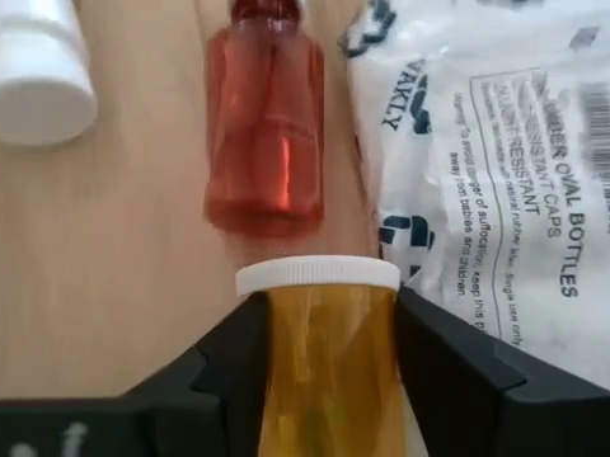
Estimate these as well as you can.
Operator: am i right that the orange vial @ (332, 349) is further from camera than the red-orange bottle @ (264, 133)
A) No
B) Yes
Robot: A
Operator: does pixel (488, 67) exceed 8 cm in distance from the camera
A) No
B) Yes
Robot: B
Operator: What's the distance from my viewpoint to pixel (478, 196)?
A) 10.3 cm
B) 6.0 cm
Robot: A
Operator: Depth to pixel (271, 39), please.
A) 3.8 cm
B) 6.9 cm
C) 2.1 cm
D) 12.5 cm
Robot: D
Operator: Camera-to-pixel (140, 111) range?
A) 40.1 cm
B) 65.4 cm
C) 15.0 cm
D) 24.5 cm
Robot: C
